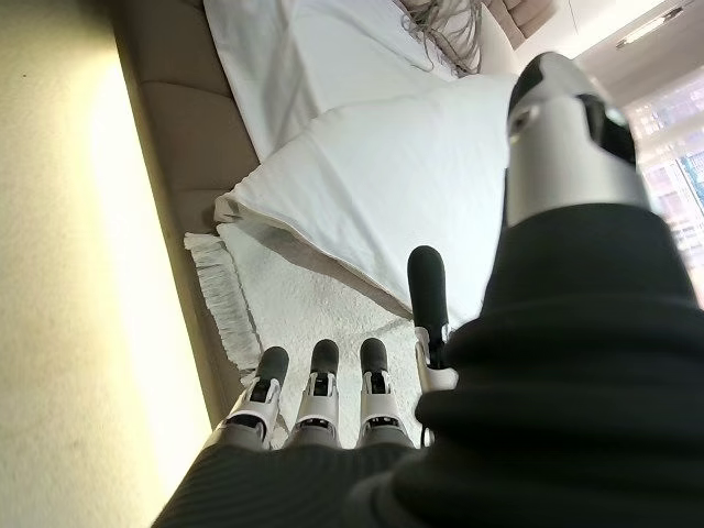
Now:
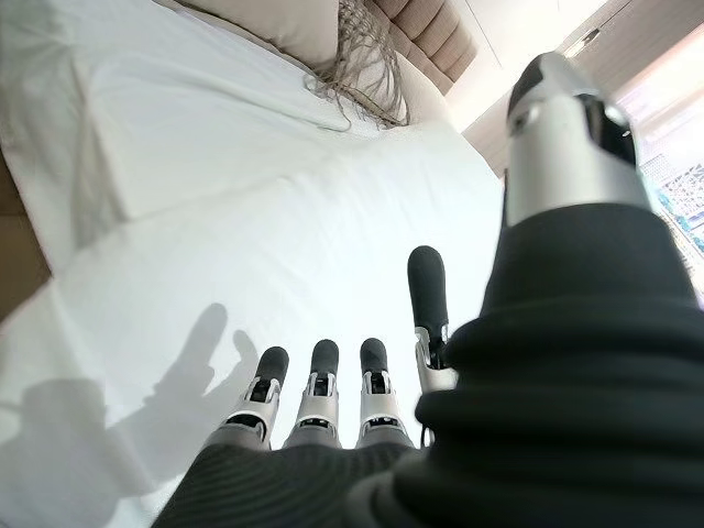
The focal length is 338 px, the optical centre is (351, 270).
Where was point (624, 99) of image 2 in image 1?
[692, 85]
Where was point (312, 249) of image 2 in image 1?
[425, 144]
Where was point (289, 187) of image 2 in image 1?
[412, 104]
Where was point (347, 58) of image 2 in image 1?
[440, 4]
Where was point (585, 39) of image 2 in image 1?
[666, 15]
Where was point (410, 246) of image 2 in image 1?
[477, 161]
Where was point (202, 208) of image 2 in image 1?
[369, 107]
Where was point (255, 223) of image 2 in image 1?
[396, 122]
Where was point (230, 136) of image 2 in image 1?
[362, 63]
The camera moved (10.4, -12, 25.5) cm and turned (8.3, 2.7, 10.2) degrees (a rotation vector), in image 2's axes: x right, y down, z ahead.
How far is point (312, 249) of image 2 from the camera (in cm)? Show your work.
Same point in image 1: (425, 144)
Lens distortion: small
Without the rotation = (425, 144) rotated by (-8.3, -2.7, -10.2) degrees = (388, 189)
Shift in x = 388 - 312 = 76 px
Pixels from centre = 388 - 351 = 37 px
Depth = (focal length * move right - pixels from centre * move ahead) / shift = (338 * 10.4 - 37 * 25.5) / 76 = (3515.2 - 943.5) / 76 = 2571.7 / 76 = 33.8 cm
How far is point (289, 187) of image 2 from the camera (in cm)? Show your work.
Same point in image 1: (412, 104)
Lens distortion: small
Without the rotation = (412, 104) rotated by (-8.3, -2.7, -10.2) degrees = (368, 155)
Shift in x = 368 - 289 = 79 px
Pixels from centre = 368 - 351 = 17 px
Depth = (focal length * move right - pixels from centre * move ahead) / shift = (338 * 10.4 - 17 * 25.5) / 79 = (3515.2 - 433.5) / 79 = 3081.7 / 79 = 39.0 cm
